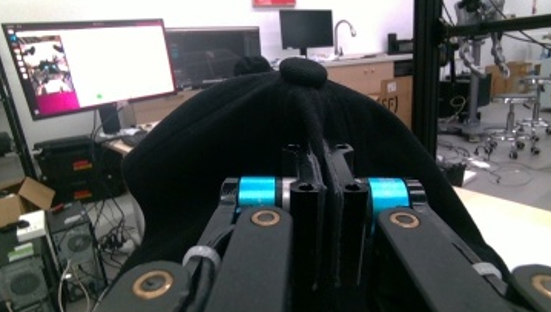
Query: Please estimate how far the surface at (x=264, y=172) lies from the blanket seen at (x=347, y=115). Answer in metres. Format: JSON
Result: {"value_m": null}
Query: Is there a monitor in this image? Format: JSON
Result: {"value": true}
